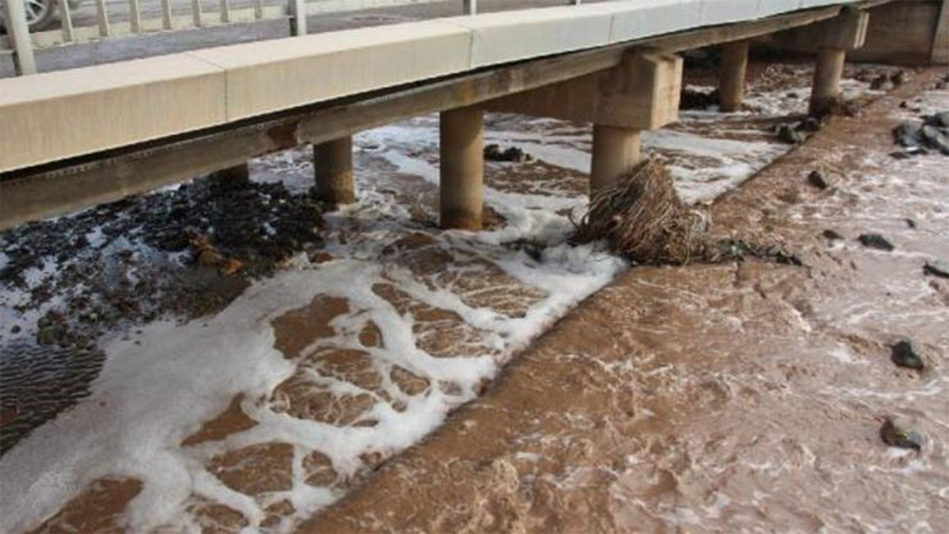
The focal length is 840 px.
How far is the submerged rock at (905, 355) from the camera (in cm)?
722.5
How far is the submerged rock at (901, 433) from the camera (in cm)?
604.7
